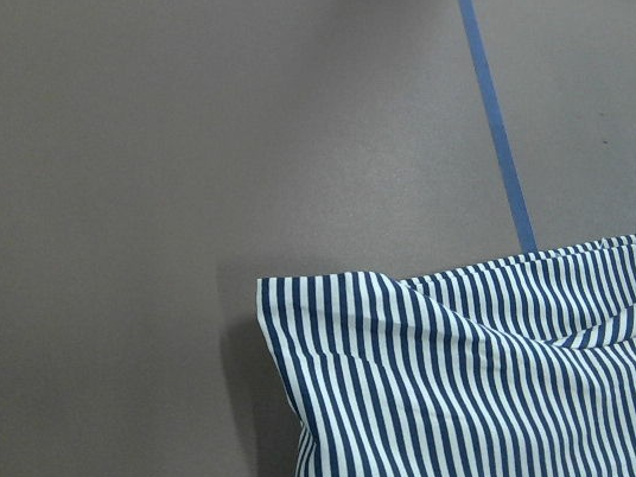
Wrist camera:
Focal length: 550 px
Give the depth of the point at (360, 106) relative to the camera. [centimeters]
approximately 31.3cm

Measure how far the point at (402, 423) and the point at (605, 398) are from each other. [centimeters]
approximately 10.4cm

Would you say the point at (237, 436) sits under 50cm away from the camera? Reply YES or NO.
YES

